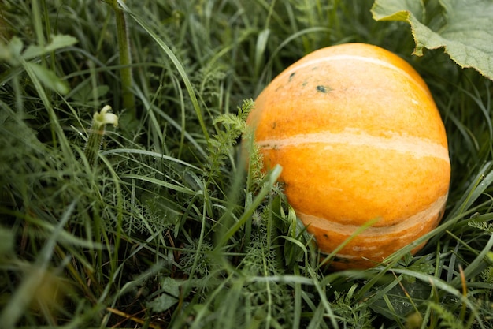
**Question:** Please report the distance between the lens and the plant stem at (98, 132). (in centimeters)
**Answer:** 58.6

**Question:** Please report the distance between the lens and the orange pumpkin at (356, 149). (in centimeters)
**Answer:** 62.5

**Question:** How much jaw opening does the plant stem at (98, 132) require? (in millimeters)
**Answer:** 14

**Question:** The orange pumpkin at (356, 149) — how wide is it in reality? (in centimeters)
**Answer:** 23.2

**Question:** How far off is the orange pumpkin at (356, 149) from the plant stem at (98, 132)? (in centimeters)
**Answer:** 25.4

